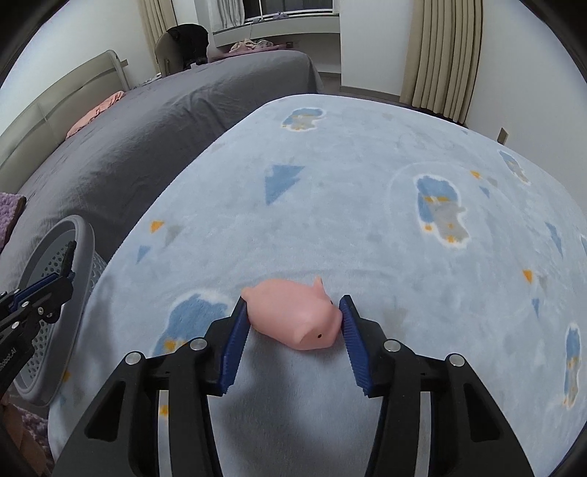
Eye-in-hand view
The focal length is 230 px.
Q1. So how far away from us is pixel column 222, row 112 in this picture? Roughly is fine.
A1. roughly 522 mm

Q2. Please tell me the depth of pixel column 367, row 121 as seen from the camera. Roughly is fine.
A2. roughly 260 mm

Q3. Report the point-to-point distance between pixel column 390, row 182 and pixel column 313, row 232. Roughly is fine.
A3. roughly 91 mm

Q4. What's the camera's distance to pixel column 313, row 232? Roughly is fine.
A4. roughly 158 mm

Q5. Please estimate how far pixel column 222, row 112 lies from pixel column 207, row 78. Roughly is fine.
A5. roughly 167 mm

Q6. Is pixel column 207, row 78 more distant from the camera than 200 mm?
A6. yes

Q7. What is the distance between pixel column 367, row 121 and pixel column 245, row 354, measured point to point? Roughly is fine.
A7. roughly 303 mm

